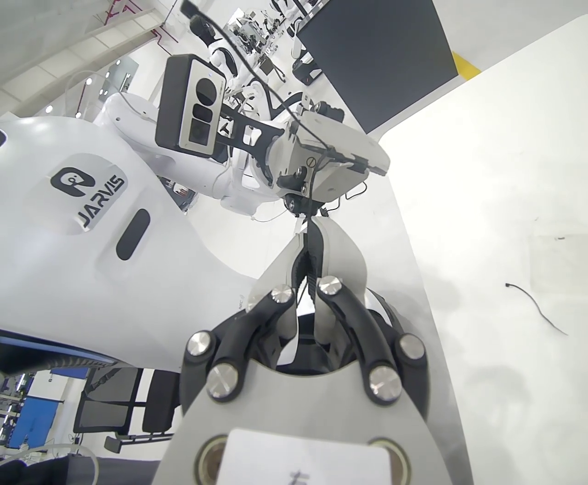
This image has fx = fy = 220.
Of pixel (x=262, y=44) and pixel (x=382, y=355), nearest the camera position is pixel (x=382, y=355).
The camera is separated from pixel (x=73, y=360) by 8.4 inches.
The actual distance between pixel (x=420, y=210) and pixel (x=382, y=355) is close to 18.7 inches.
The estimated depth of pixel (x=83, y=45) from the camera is 144.4 inches.
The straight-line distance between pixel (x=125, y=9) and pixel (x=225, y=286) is 306.3 inches.
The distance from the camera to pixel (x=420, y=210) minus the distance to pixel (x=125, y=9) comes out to -155.1 inches.
